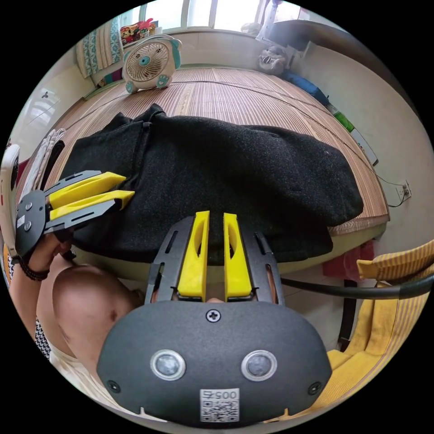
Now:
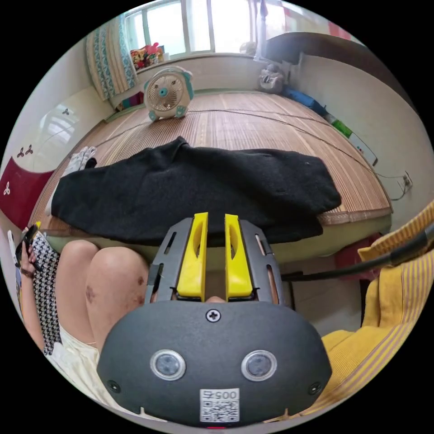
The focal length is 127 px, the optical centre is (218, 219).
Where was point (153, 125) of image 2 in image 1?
[129, 97]
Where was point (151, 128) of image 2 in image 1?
[126, 100]
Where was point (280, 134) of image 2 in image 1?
[282, 113]
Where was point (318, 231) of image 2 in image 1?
[328, 245]
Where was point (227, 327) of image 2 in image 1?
on the gripper
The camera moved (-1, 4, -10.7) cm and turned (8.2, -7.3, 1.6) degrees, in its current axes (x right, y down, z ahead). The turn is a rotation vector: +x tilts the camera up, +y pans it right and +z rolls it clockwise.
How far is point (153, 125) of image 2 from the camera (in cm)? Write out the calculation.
In image 1: (129, 97)
Lens distortion: too large to triangulate
Estimated depth ≈ 63.6 cm
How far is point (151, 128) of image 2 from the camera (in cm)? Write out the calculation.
In image 1: (126, 100)
Lens distortion: too large to triangulate
Estimated depth ≈ 61.1 cm
